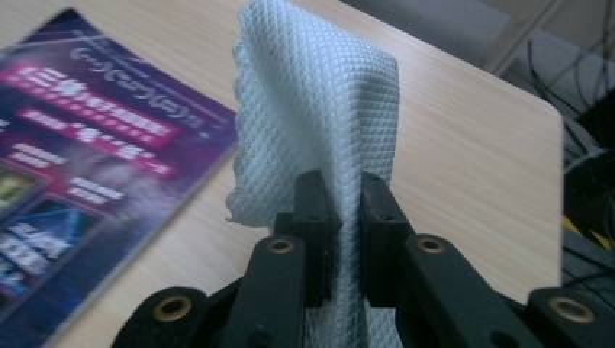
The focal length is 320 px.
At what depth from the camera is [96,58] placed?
0.834ft

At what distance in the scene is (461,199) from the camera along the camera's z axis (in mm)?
265

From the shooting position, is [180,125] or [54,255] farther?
[180,125]

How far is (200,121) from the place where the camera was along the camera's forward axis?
241 millimetres

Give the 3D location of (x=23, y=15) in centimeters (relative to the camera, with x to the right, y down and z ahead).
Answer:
(-25.3, -14.2, 28.1)

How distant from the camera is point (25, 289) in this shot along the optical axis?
0.525 ft

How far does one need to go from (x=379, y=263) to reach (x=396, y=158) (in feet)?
0.696

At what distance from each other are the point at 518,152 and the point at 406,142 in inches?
4.87

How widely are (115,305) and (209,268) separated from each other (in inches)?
2.03

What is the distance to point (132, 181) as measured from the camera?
203 millimetres

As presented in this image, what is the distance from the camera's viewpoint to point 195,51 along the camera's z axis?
0.301 m

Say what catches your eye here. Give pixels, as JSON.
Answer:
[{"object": "pale blue cloth", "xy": [319, 109]}]

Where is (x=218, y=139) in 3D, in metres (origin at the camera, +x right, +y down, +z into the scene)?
(-0.066, -0.025, 0.235)

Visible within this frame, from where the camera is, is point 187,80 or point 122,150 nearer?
point 122,150

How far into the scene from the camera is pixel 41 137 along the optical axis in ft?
0.682

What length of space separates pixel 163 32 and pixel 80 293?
0.246 meters

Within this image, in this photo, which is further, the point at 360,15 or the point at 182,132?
the point at 360,15

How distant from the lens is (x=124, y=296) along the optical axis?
6.81 inches
